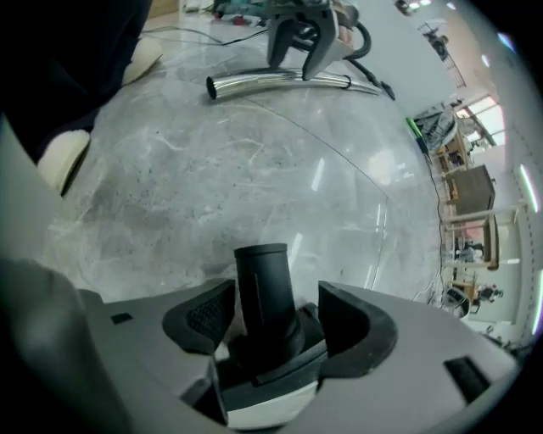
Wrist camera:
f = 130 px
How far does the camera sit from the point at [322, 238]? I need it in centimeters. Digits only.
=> 14.8
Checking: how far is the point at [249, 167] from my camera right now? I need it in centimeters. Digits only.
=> 13.3
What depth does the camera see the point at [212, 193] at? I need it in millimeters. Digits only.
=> 118
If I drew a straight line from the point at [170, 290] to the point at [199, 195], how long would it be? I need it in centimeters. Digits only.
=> 9.6
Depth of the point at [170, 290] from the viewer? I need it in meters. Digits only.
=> 0.092
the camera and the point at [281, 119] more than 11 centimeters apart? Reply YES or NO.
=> YES
